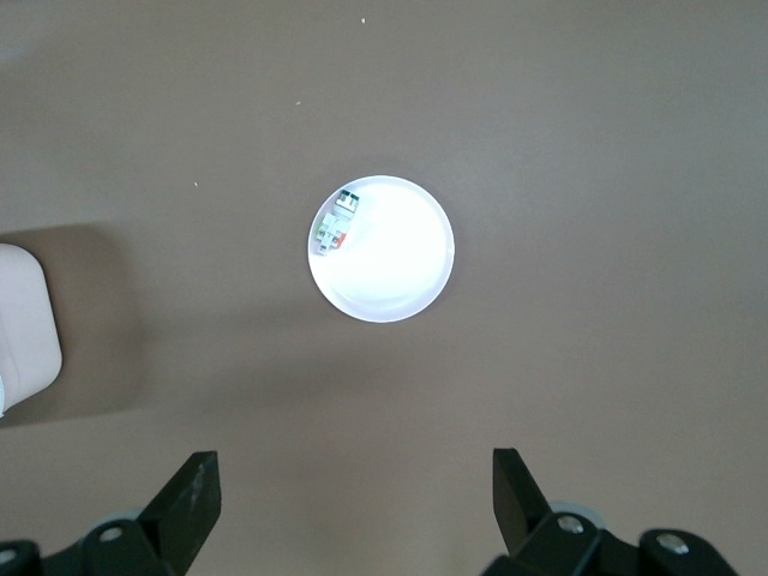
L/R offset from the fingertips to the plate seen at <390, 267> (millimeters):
right: 20
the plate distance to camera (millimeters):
602
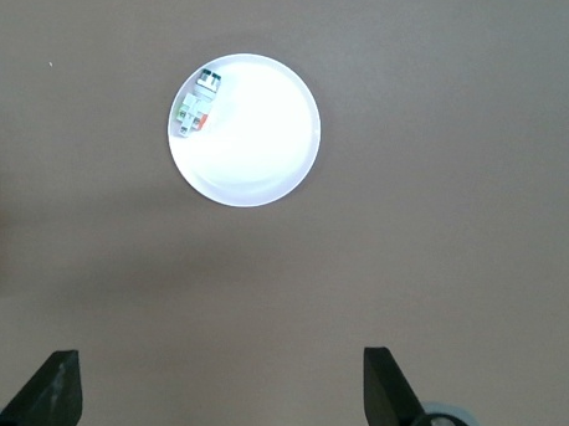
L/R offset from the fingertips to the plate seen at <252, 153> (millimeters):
right: 14
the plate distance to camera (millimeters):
600
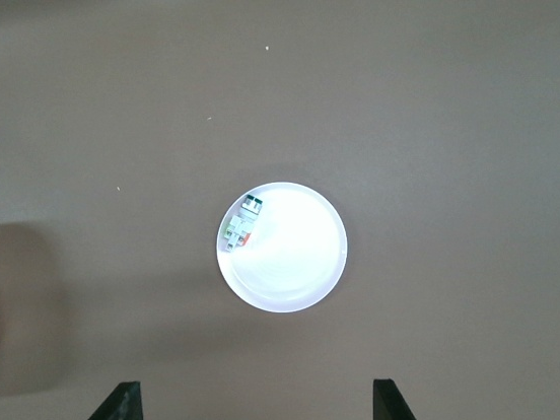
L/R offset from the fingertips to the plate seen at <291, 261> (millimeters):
right: 27
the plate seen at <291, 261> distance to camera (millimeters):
570
